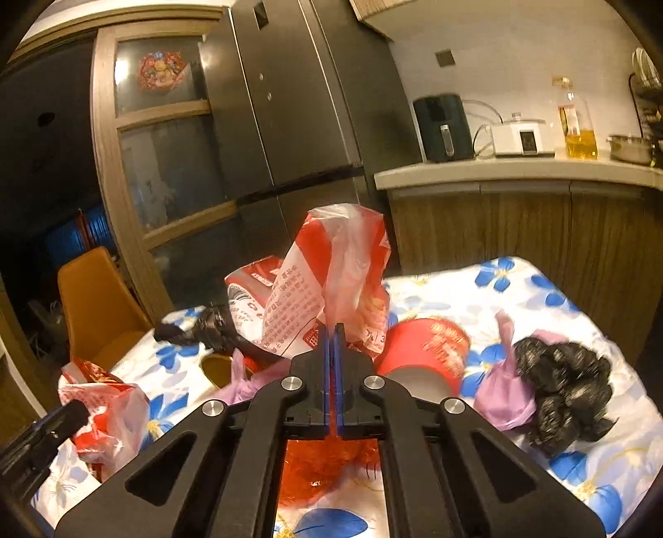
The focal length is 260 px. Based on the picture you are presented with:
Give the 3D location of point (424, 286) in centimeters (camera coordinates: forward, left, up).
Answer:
(38.5, -15.0, -2.5)

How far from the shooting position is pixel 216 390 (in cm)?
24.8

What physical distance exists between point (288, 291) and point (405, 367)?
0.254 ft

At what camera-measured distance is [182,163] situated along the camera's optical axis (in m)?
1.025

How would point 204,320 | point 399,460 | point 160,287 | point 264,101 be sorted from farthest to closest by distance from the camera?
point 160,287 > point 264,101 > point 204,320 > point 399,460

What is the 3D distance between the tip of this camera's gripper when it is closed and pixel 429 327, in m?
0.088

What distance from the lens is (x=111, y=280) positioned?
0.898 metres

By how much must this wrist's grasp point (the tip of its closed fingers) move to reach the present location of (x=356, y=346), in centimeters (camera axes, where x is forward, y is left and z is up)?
(0.2, -1.3, -0.4)

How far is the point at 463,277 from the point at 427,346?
274 millimetres

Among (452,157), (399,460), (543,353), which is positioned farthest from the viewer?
(452,157)

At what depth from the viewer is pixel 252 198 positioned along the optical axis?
1.082 m

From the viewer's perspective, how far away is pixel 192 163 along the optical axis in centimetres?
106.9

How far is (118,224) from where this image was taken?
0.790 metres

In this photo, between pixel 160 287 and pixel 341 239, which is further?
pixel 160 287

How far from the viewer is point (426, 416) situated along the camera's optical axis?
7.0 cm

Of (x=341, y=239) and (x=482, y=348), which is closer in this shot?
(x=341, y=239)

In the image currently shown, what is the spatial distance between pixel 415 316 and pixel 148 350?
439 millimetres

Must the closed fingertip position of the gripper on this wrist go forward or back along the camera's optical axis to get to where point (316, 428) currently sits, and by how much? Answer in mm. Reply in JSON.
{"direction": "back", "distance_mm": 61}

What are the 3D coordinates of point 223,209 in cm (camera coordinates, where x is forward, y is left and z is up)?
(119.0, 53.7, 30.9)

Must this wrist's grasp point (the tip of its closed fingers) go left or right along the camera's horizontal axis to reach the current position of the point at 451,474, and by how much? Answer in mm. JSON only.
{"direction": "right", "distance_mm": 32}

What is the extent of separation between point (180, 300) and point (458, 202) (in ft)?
3.941

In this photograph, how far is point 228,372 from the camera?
0.221 metres

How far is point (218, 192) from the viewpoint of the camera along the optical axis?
3.946ft

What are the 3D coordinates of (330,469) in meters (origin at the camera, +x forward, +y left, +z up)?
(0.118, 0.000, -0.118)

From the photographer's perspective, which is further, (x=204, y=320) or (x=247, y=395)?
(x=204, y=320)

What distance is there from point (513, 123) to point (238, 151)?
1124 millimetres

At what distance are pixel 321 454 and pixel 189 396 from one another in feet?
0.676
